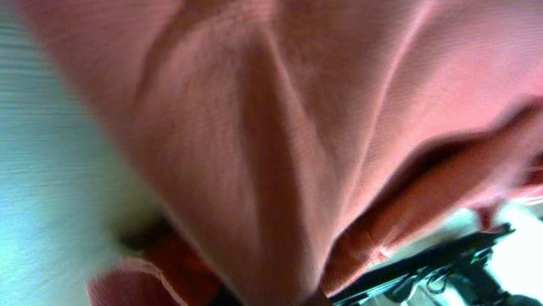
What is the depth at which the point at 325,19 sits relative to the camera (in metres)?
0.095

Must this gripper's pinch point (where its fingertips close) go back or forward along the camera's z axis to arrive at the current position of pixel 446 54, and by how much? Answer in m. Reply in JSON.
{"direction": "forward", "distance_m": 0.032}

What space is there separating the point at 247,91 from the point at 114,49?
4.2cm

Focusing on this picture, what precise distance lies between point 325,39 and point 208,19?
42mm

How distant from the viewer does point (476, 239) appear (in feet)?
1.706

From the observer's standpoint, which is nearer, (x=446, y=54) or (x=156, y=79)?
(x=156, y=79)

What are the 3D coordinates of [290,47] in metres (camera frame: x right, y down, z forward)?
(0.006, -0.037, 0.097)

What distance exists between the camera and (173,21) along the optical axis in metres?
0.079

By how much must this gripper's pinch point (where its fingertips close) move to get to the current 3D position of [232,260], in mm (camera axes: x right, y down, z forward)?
(-15, 8, 13)

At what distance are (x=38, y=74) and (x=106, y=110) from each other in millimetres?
19

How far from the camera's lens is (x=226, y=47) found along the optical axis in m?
0.089

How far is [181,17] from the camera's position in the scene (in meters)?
0.079

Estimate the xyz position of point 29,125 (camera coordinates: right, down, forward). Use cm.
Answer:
(-7.7, -0.9, 8.7)

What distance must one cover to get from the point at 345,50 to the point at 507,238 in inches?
28.46

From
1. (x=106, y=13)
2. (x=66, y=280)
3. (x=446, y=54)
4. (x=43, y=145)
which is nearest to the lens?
(x=106, y=13)

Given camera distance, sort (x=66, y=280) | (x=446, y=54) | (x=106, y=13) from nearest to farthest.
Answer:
1. (x=106, y=13)
2. (x=446, y=54)
3. (x=66, y=280)

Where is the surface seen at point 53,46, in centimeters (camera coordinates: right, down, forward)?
(-5.9, -2.9, 7.4)

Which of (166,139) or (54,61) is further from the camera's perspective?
(166,139)

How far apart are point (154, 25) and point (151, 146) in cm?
4.0

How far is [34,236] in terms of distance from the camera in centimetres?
11.8

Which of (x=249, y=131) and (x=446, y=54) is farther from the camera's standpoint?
(x=446, y=54)

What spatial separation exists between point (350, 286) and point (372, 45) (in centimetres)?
37.6

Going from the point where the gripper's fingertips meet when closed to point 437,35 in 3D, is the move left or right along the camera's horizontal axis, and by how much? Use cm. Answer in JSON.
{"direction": "right", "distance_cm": 7.2}

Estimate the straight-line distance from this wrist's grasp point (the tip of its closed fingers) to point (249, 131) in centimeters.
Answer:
4.4

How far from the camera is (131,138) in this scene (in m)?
0.096

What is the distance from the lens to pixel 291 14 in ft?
0.295

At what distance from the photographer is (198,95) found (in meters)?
0.095
